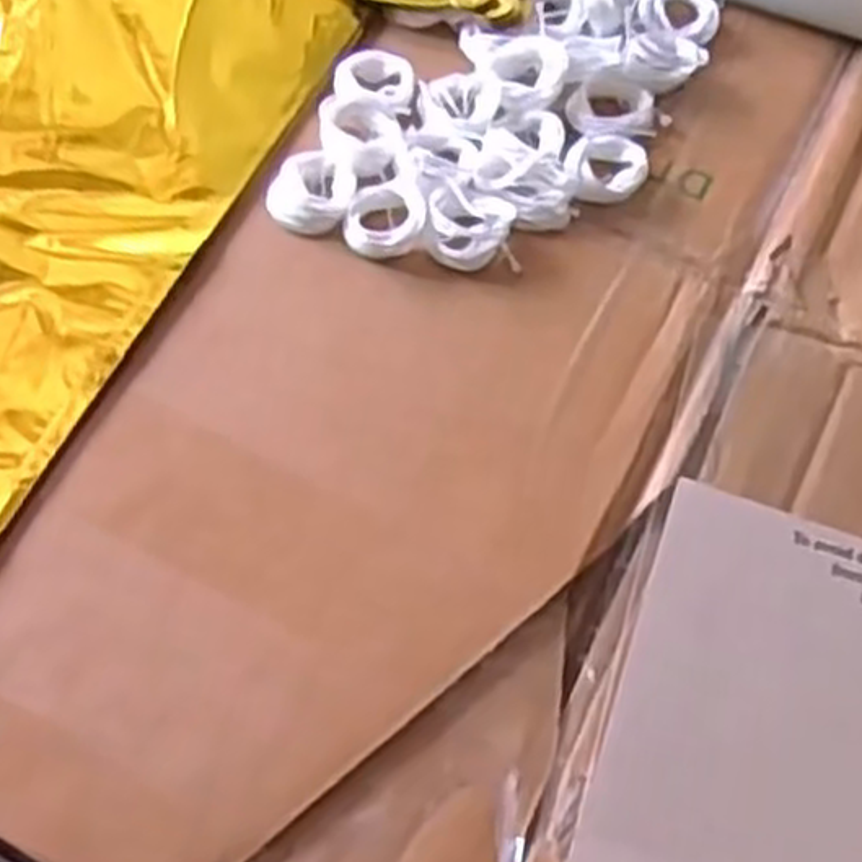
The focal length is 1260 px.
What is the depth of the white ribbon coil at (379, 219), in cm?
40.5
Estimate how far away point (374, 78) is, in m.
0.437
